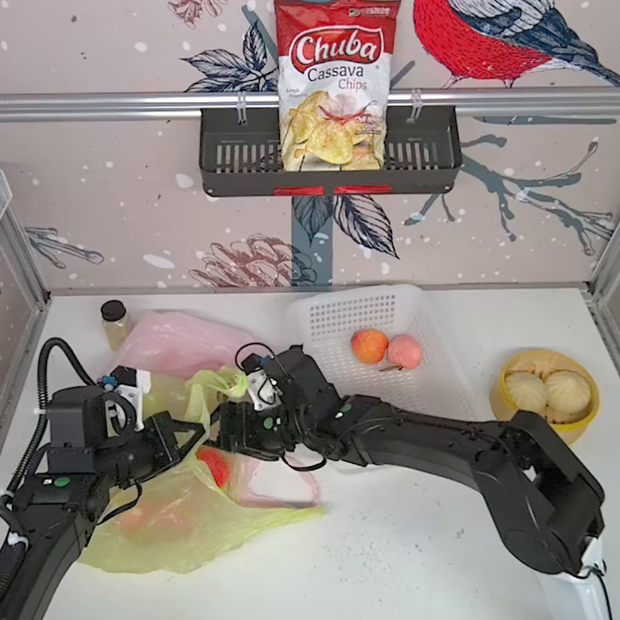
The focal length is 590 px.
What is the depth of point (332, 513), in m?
0.916
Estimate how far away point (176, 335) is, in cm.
109.1
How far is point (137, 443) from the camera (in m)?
0.724
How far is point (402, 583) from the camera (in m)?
0.850
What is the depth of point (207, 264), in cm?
123.6
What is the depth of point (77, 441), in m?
0.641
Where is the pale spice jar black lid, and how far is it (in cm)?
(113, 312), 106.8 cm
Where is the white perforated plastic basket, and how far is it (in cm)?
(324, 320), 110.3 cm
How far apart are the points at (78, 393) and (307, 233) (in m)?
0.653
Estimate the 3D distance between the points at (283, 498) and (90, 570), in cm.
29.9
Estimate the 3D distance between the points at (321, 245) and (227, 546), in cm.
65.4
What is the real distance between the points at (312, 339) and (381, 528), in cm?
37.1
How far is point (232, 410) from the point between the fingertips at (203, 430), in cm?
5.1
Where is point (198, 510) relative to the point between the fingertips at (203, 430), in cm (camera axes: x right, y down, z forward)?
-0.3, 10.6, -2.2
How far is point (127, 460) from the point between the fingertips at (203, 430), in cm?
14.1
